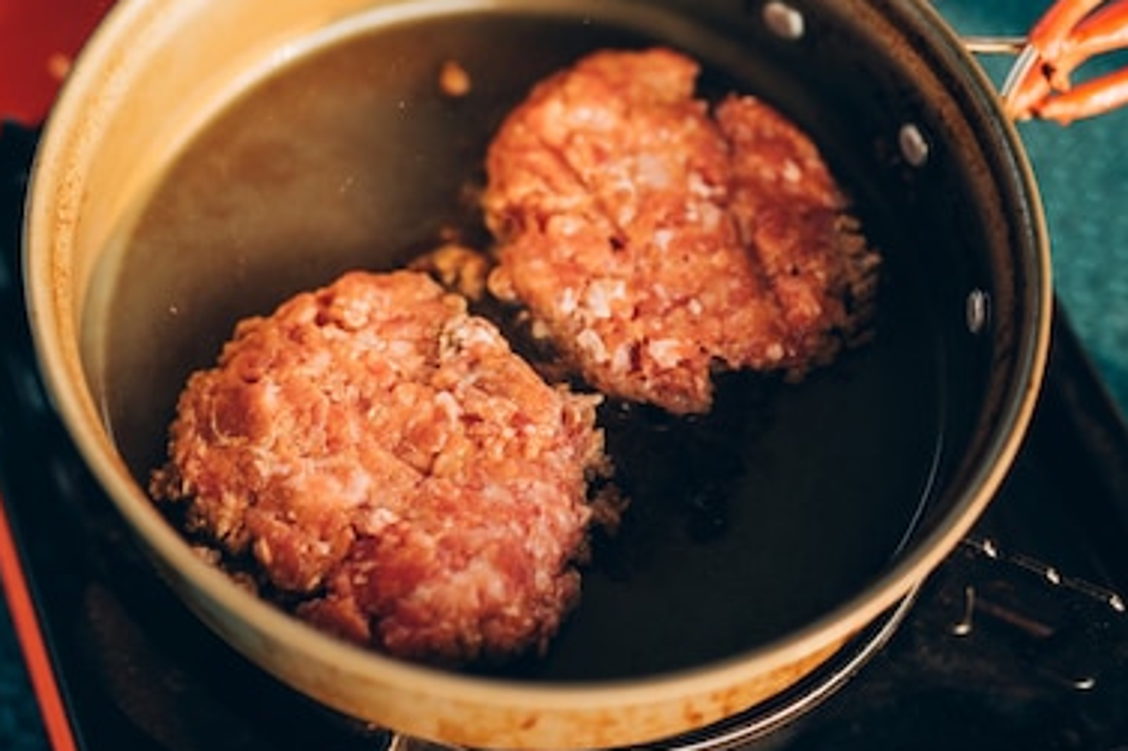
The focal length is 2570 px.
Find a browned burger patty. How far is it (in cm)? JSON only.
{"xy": [393, 471], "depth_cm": 48.7}
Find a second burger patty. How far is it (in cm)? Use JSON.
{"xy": [671, 231], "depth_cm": 51.8}
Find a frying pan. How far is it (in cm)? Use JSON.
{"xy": [384, 160], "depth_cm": 53.9}
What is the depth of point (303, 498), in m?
0.483
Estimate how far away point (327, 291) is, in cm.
50.9
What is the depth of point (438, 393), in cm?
49.3
